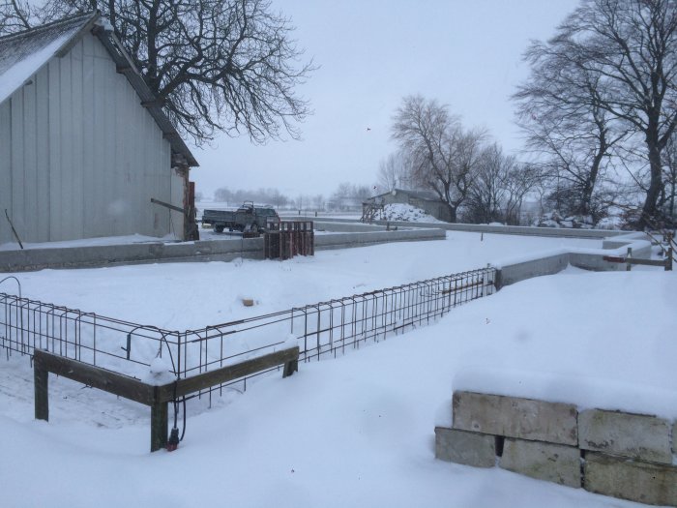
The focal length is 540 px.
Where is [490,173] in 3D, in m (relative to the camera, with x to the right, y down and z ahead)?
(12.96, -6.83, 45.53)

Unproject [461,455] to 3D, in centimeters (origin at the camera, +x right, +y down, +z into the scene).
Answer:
(83, 135, 359)

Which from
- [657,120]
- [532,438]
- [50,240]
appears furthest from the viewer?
[657,120]

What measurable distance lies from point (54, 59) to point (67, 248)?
5262 mm

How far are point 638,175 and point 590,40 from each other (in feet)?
39.9

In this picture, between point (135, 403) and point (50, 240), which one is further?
point (50, 240)

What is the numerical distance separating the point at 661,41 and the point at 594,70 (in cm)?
322

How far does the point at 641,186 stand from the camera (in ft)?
32.2

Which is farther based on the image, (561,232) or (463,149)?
(463,149)

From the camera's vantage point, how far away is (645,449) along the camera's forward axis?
122 inches

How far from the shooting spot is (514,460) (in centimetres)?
346

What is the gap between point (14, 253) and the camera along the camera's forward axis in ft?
31.6

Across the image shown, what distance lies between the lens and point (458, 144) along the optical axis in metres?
45.3

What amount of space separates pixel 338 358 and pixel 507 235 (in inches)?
996

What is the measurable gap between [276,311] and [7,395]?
15.1ft

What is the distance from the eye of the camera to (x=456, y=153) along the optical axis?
4516 centimetres

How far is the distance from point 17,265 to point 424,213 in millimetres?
35058

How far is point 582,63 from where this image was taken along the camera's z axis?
94.6 ft

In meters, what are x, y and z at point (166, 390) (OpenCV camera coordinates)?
(-1.24, 0.99, 3.87)

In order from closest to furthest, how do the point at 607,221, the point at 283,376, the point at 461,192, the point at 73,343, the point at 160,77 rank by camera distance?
the point at 283,376 < the point at 73,343 < the point at 160,77 < the point at 607,221 < the point at 461,192

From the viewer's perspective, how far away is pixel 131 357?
269 inches

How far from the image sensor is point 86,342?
23.4ft

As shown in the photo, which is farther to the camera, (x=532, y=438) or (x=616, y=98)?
(x=616, y=98)
